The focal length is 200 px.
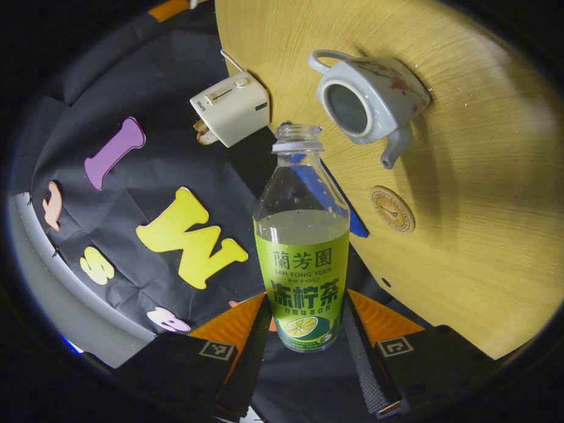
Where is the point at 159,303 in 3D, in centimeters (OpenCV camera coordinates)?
(-56.6, 46.1, 66.2)

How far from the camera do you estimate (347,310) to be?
0.350ft

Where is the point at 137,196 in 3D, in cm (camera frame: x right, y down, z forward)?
(-51.2, -6.2, 55.1)

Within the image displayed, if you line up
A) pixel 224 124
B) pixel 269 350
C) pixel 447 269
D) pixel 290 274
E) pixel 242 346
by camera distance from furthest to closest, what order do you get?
pixel 269 350 > pixel 224 124 > pixel 447 269 > pixel 290 274 > pixel 242 346

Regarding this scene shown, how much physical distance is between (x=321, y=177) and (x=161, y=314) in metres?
1.03

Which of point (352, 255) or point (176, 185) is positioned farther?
point (352, 255)

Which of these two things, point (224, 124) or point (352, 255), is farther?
point (352, 255)

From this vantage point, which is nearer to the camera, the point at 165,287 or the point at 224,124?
the point at 224,124

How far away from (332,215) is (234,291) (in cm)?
71.1

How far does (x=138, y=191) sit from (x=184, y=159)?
22.4 cm

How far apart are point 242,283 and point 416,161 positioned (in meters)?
0.69

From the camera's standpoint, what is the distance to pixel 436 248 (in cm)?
20.8

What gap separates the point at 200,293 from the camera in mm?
666

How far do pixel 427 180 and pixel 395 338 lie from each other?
0.583ft

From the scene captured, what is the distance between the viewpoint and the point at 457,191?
12.8 centimetres

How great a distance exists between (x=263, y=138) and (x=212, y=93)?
0.27m

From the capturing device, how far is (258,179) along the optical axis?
577 mm

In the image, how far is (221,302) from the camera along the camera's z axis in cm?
69.0

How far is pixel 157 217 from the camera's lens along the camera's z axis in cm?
57.2

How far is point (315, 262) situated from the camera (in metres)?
0.09

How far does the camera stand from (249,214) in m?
0.60

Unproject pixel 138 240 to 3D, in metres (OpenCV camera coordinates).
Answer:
(-0.552, 0.122, 0.594)

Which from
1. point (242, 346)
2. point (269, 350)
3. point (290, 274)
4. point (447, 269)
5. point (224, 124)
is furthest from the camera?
point (269, 350)
